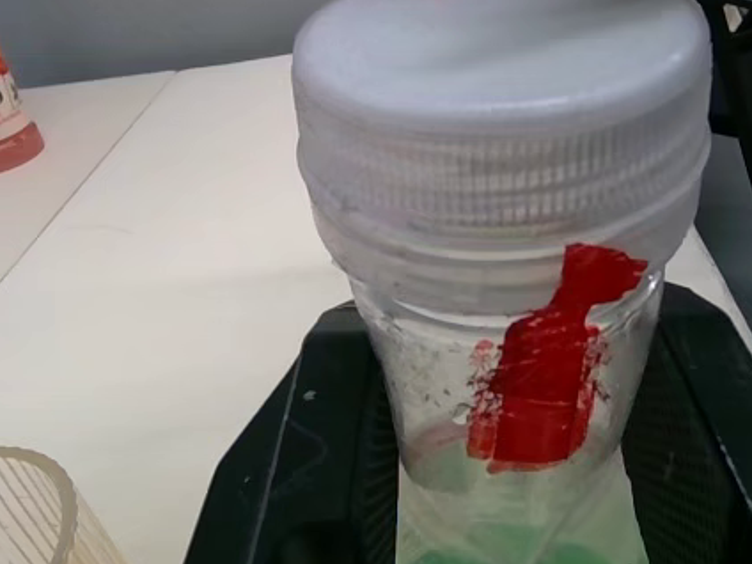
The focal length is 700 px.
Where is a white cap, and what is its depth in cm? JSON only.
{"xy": [499, 121], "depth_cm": 5.2}
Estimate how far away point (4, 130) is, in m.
0.513
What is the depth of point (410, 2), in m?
0.067
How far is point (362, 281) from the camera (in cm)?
6.3
